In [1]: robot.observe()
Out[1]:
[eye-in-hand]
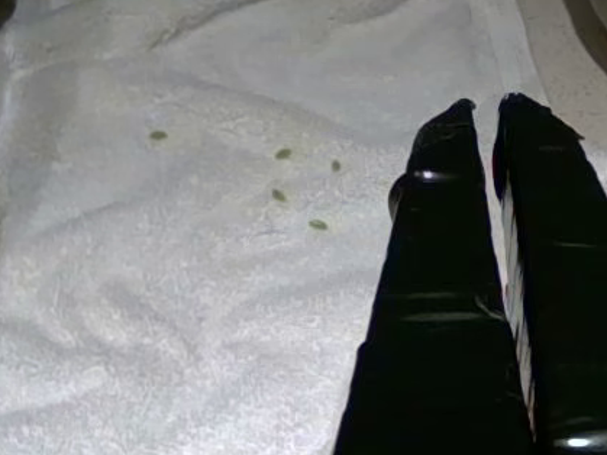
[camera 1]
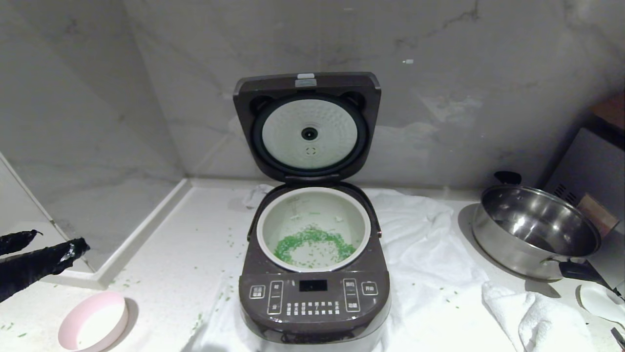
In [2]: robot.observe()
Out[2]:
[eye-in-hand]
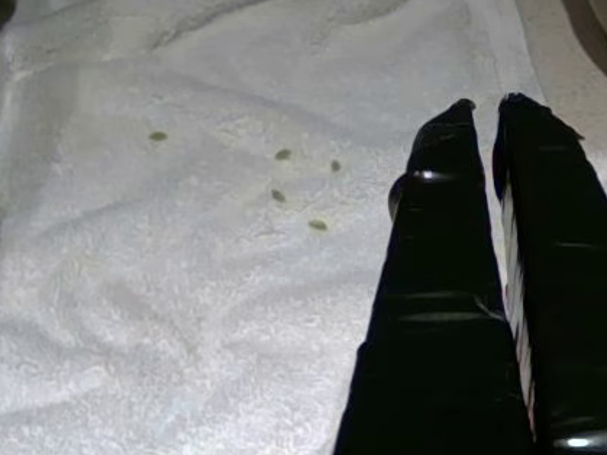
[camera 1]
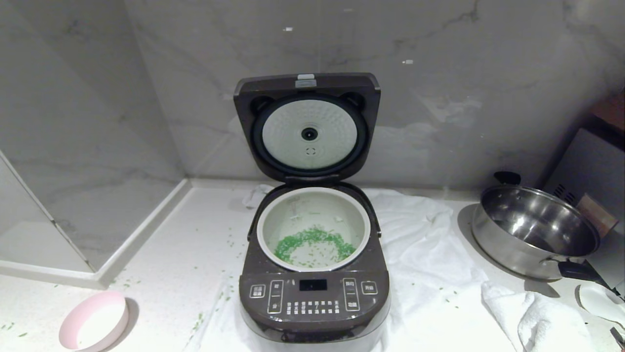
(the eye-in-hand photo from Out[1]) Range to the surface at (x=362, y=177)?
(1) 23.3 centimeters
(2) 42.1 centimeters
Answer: 2
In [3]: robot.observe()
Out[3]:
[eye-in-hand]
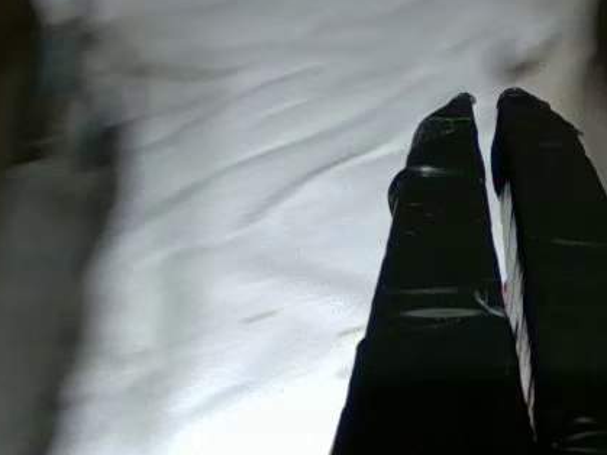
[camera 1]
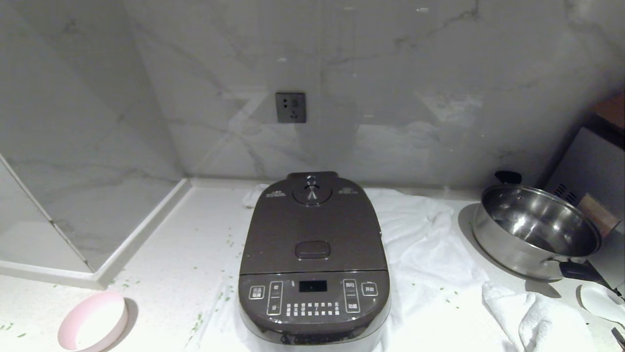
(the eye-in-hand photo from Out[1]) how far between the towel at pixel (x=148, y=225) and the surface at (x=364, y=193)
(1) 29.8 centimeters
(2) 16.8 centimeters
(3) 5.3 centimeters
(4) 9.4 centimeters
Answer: 4
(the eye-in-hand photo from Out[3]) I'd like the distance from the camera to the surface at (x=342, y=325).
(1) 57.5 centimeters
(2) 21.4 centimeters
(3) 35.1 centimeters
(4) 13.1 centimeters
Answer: 1
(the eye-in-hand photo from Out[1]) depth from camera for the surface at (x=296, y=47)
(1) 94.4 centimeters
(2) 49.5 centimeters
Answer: 2
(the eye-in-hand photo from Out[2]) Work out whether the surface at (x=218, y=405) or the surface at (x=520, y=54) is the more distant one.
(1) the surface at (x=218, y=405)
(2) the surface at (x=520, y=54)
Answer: 2
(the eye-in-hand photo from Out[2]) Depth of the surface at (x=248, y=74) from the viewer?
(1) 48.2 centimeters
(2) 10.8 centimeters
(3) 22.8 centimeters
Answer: 1
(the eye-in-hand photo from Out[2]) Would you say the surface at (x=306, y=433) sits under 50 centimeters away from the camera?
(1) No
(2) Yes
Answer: 2
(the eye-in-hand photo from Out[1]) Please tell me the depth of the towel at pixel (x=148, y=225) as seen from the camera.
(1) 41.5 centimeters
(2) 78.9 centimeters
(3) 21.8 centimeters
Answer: 1
